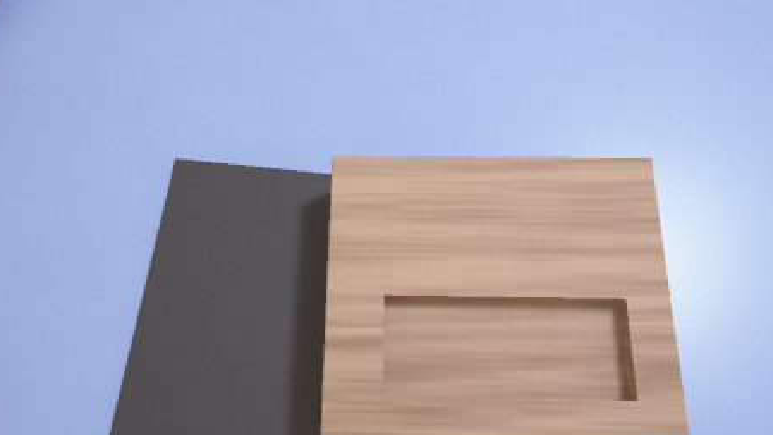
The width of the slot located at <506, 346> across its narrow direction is 3.7cm.
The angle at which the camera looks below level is 70 degrees.
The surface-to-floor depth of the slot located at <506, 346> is 0.8cm.
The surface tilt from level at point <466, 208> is 0 degrees.
